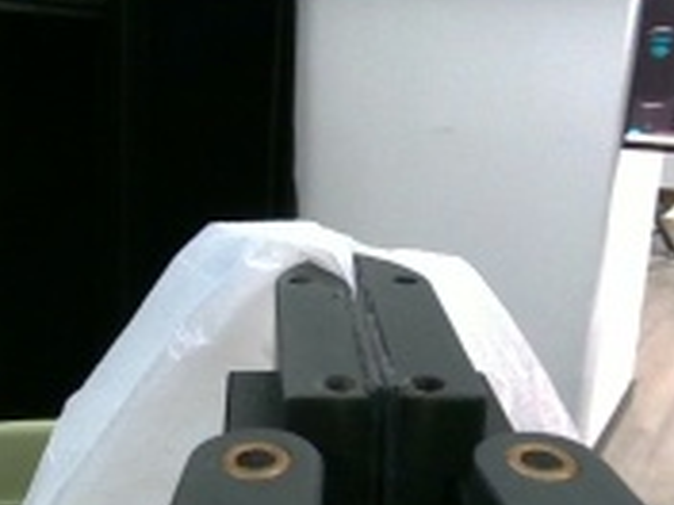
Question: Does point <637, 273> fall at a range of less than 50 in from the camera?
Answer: nope

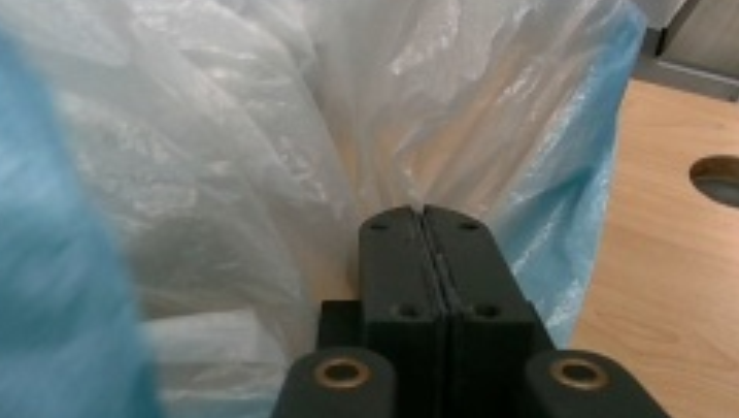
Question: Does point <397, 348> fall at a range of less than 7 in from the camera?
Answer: yep

